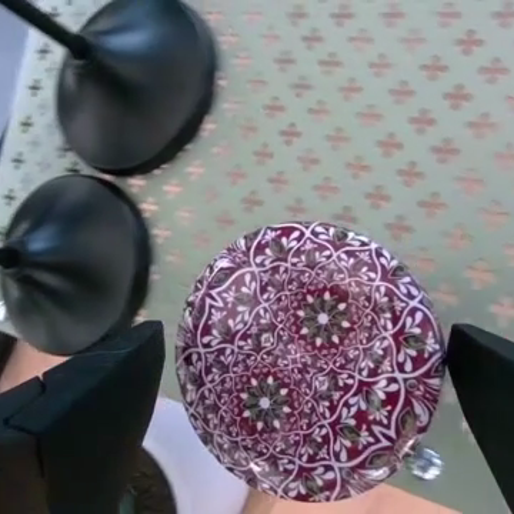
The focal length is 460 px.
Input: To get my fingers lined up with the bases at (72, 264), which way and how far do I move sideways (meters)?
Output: Left: 0.073m.
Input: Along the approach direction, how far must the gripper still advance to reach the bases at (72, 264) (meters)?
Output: 0.046m.
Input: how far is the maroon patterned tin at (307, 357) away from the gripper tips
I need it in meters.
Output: 0.004m.
